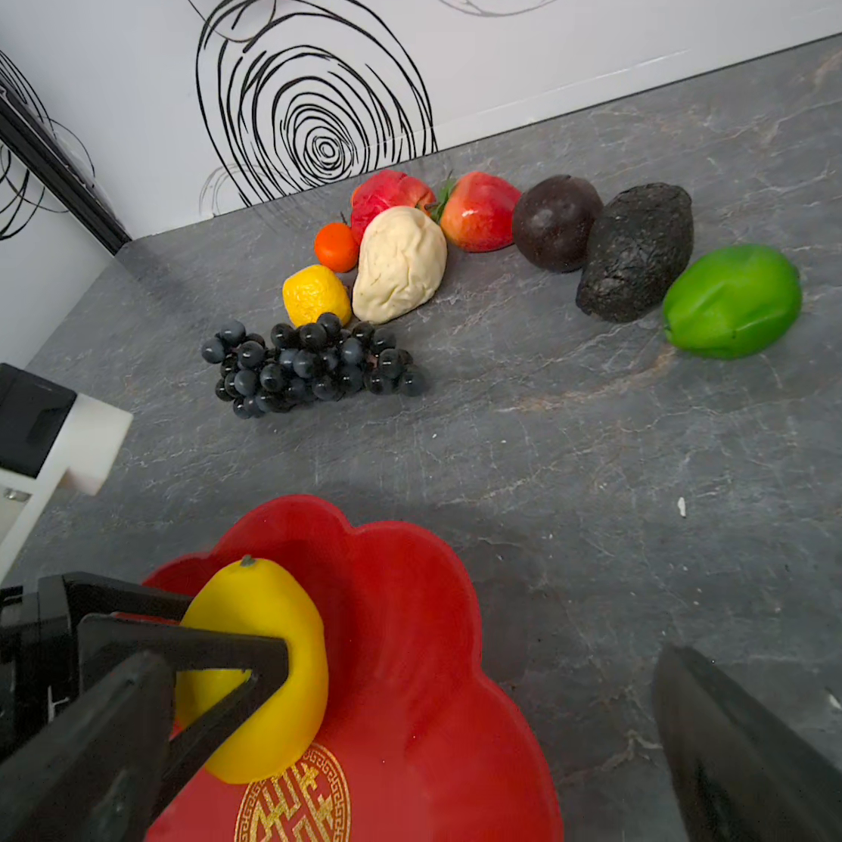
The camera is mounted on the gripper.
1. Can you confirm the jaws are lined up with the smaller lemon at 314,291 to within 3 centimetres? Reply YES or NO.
NO
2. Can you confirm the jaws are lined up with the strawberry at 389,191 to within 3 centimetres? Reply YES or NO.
NO
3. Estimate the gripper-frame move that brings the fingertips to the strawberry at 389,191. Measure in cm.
left by 2.2 centimetres, up by 3.6 centimetres, forward by 37.5 centimetres
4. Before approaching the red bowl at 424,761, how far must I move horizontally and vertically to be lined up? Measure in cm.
right by 0.4 centimetres, down by 14.5 centimetres
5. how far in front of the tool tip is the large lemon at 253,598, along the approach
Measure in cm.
approx. 10.0 centimetres
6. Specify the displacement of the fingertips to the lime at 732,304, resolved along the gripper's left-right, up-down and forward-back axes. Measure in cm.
right by 15.4 centimetres, up by 1.1 centimetres, forward by 17.7 centimetres
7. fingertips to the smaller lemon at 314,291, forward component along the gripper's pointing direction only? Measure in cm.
approx. 33.0 centimetres
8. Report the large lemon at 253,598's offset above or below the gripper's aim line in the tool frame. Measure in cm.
down by 9.1 centimetres
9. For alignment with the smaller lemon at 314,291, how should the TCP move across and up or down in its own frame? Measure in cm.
left by 8.1 centimetres, down by 3.0 centimetres
